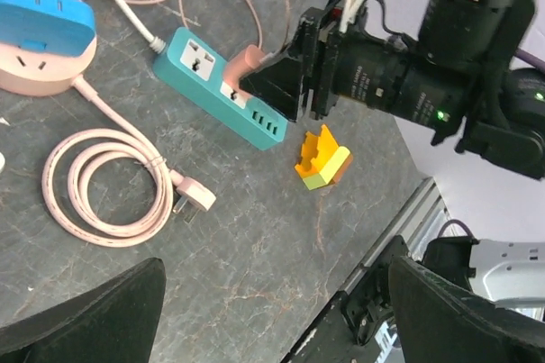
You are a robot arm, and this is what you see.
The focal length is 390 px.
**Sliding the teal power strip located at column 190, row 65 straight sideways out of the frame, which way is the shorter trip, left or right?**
Left

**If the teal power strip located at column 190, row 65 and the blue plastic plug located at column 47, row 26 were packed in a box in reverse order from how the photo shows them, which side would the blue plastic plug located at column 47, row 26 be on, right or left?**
Right

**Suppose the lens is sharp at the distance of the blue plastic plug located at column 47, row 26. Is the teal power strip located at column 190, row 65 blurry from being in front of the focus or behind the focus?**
Behind the focus

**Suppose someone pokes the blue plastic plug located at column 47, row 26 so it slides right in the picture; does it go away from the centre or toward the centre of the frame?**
Toward the centre

